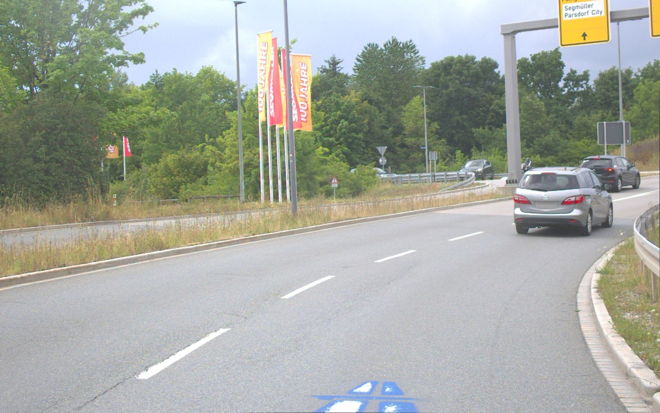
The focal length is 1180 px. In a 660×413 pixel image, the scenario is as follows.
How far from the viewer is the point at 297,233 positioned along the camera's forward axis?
27246 mm

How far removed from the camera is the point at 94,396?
27.4ft

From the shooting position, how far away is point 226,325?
1221 centimetres

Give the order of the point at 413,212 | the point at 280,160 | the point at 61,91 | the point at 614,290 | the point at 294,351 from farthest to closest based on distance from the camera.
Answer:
1. the point at 280,160
2. the point at 61,91
3. the point at 413,212
4. the point at 614,290
5. the point at 294,351

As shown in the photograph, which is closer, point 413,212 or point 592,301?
point 592,301

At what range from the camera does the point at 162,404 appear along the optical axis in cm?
804

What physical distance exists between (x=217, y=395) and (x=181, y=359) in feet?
5.58

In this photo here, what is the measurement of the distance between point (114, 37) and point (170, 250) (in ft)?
59.1

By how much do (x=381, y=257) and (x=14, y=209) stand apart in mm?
13657

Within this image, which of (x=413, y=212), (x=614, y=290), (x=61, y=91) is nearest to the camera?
(x=614, y=290)

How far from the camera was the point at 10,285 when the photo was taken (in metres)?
15.4

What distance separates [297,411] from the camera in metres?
7.83

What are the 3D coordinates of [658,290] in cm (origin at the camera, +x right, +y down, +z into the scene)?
(421, 111, 1498)

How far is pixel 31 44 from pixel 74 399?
33194mm

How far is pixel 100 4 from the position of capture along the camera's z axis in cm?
4018

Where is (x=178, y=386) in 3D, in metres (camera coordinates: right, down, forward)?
(-1.11, 1.36, 8.80)

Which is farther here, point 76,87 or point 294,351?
point 76,87

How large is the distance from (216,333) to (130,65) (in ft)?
109

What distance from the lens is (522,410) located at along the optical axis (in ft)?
26.2

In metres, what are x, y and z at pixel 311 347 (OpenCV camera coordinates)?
(-0.15, 1.32, 10.80)

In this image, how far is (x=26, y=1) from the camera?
41.0 metres

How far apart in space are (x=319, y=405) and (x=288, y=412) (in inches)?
13.1
